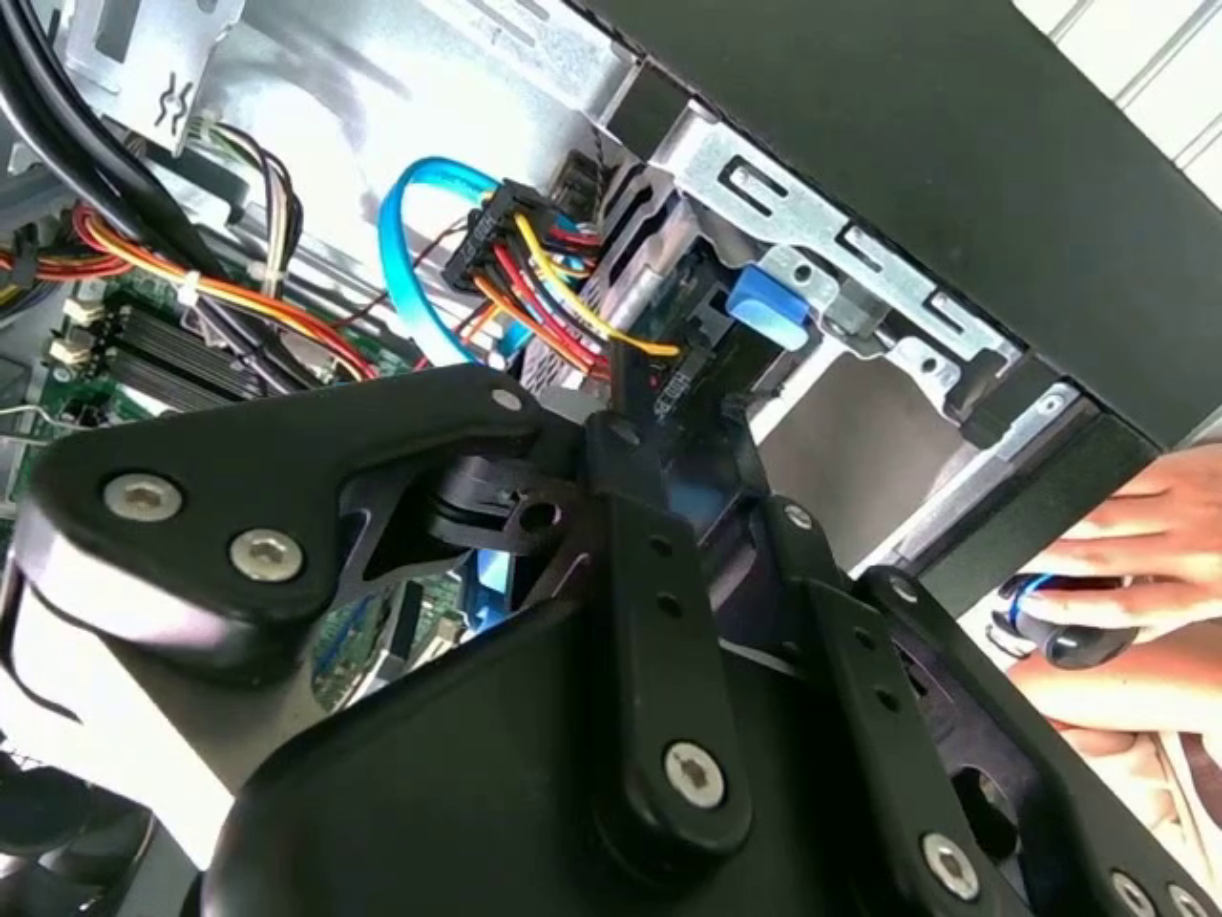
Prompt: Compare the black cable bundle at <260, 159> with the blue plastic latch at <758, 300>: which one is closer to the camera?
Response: The blue plastic latch is the nearer one.

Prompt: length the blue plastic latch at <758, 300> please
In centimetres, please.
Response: 1.6 cm.

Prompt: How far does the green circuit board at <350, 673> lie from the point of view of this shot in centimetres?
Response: Somewhere near 33.1 cm.

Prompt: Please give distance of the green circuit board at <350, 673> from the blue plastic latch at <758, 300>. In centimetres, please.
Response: Around 26.6 cm.

